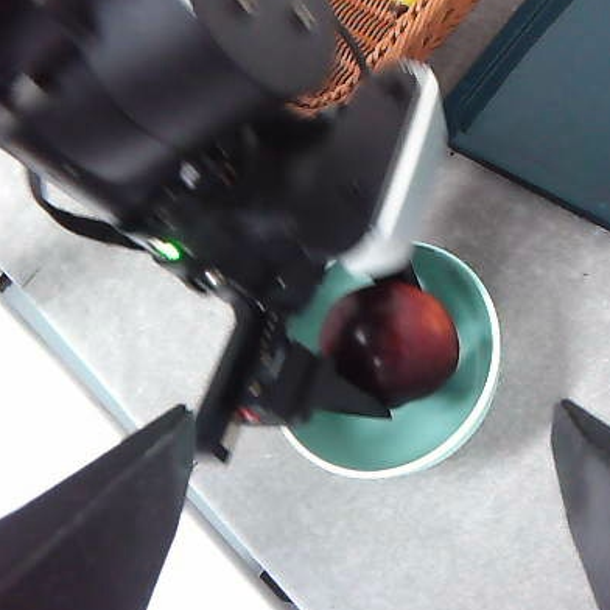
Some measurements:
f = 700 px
[request] Looking at the image, is the bowl at (476, 361) situated on the gripper's left or right? Tell me briefly.
[reply] right
[request] How far is it, along the gripper's heading, from the fingertips to the bowl at (476, 361)? Tell me briefly.
[reply] 19 cm or so.
[request] How much reach is still needed along the approach axis to get level with the plum at (394, 338)? Tell me briefly.
[reply] That'd be 17 cm.
